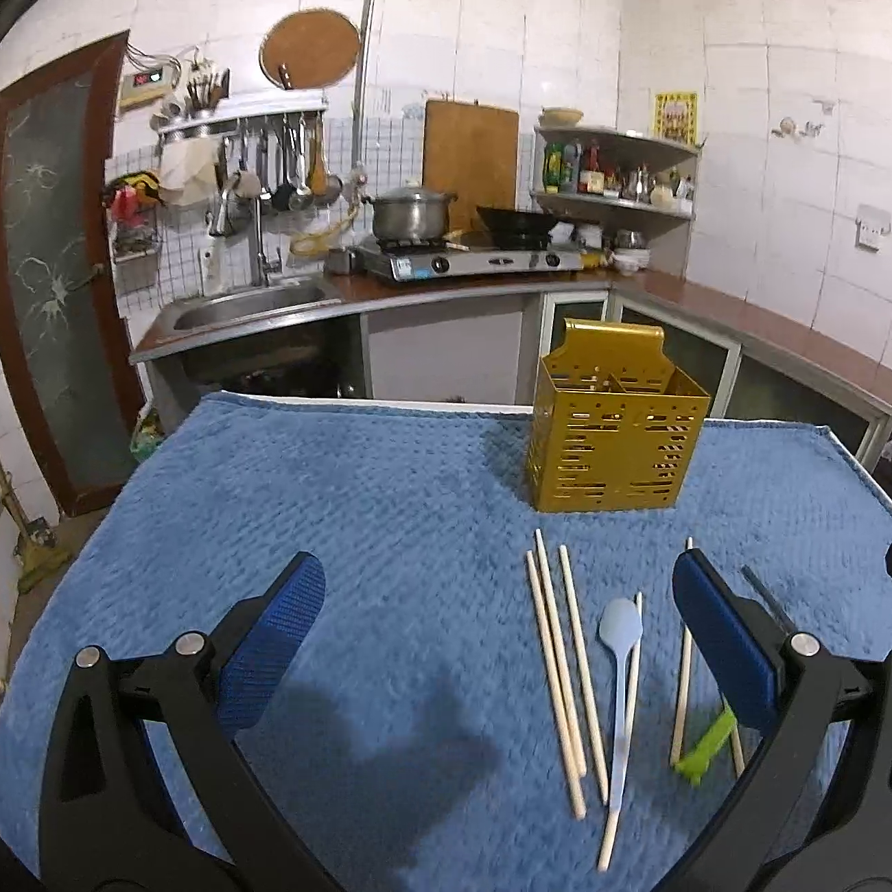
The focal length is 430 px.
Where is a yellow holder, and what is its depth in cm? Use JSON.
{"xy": [619, 416], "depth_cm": 35.3}
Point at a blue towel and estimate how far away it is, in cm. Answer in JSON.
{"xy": [402, 744], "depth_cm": 20.6}
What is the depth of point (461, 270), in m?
1.16
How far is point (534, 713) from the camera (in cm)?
23.1
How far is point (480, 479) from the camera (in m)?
0.43
